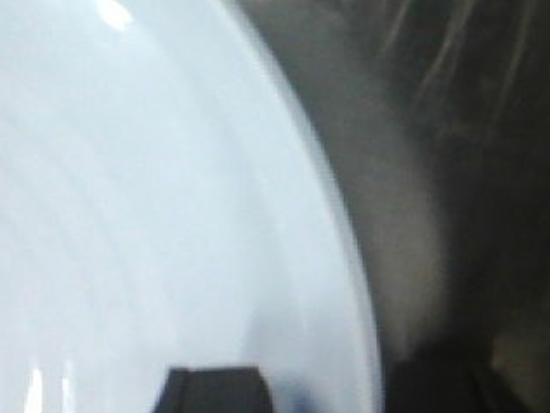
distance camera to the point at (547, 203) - 0.115 meters.
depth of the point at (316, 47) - 0.124 meters.
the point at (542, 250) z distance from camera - 0.115 meters.
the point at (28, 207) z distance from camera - 0.151 meters.
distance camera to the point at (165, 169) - 0.143 meters.
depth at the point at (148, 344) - 0.146 meters.
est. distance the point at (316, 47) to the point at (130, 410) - 0.067 meters.
